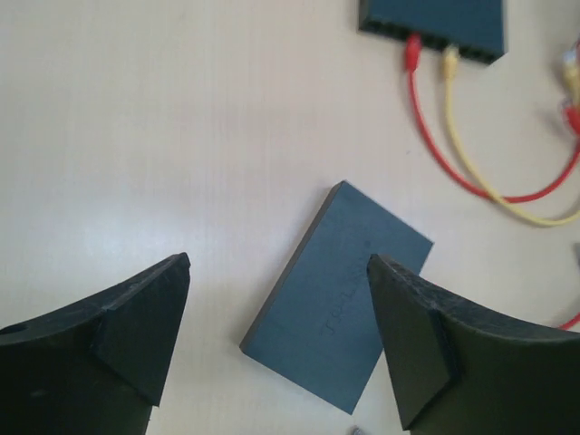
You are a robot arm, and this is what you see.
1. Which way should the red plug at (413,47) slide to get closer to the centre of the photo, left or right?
left
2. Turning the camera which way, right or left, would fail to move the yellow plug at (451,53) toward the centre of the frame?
left
